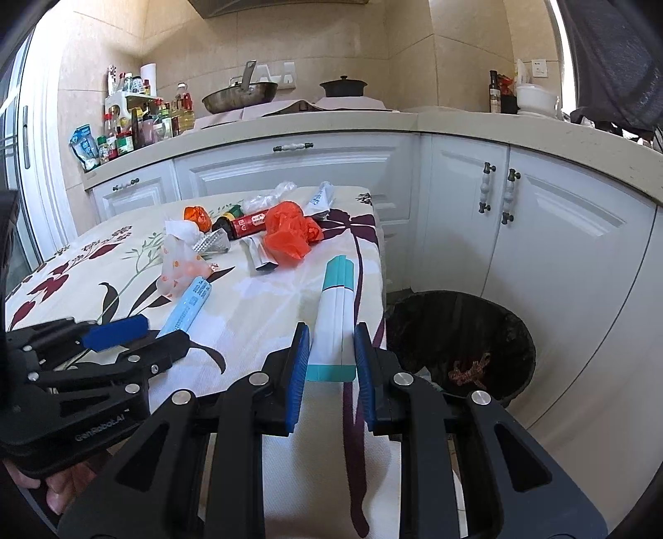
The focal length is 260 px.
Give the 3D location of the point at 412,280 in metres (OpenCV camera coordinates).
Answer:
(0.325, 0.053, 1.012)

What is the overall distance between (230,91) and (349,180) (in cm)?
55.7

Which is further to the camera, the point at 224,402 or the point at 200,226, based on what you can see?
the point at 200,226

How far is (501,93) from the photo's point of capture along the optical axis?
624 millimetres

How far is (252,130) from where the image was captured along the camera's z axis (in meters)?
0.636

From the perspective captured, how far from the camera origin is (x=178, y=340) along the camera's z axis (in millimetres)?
130

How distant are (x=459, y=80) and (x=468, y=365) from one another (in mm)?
959

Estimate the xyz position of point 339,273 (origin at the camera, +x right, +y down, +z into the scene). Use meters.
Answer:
(0.005, 0.003, 0.162)

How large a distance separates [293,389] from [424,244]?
0.861 meters

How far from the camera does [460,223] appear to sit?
0.625 m

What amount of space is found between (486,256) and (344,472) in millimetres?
594

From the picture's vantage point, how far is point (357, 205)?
37.5cm

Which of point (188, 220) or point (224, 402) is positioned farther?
point (188, 220)

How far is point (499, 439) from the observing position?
0.164 ft

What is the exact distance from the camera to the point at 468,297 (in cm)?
44.7

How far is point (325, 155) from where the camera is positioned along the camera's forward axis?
0.726 meters

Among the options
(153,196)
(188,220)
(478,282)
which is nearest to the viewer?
(188,220)
